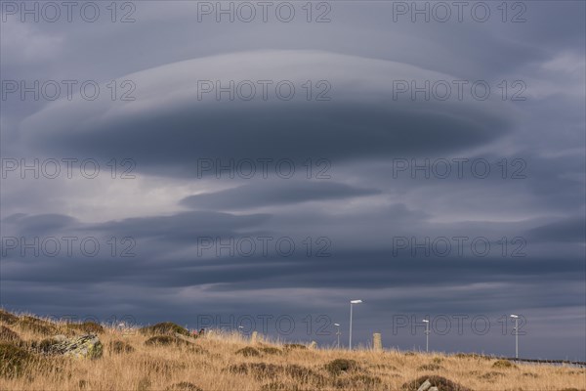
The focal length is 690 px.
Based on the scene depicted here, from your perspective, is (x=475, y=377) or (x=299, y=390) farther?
(x=475, y=377)

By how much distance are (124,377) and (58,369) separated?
2.16m

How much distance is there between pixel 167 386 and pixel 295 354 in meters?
14.3

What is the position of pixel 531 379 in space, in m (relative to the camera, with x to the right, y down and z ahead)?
(9.46, 7.29, 27.47)

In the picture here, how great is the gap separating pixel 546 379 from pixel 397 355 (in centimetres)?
923

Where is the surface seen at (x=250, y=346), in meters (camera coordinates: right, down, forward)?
(-1.93, 6.84, 31.44)

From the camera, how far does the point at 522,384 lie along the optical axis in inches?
994

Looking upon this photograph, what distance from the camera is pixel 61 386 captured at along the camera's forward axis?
15867mm

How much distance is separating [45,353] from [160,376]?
15.8 ft

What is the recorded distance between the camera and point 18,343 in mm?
22328

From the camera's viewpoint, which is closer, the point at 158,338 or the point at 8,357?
the point at 8,357

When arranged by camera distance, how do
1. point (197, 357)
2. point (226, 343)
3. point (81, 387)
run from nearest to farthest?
1. point (81, 387)
2. point (197, 357)
3. point (226, 343)

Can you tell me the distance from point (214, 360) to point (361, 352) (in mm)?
12526

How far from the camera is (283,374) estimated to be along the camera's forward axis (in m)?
20.5

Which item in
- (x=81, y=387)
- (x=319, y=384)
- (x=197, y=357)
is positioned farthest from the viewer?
(x=197, y=357)

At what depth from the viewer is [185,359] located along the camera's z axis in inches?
922

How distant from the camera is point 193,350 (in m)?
26.8

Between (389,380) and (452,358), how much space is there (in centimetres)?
1675

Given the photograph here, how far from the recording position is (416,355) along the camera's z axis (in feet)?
124

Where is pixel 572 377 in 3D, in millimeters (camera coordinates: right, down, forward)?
(11875, 7730, 29438)

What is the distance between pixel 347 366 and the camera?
84.9 ft

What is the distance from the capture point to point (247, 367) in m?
21.5
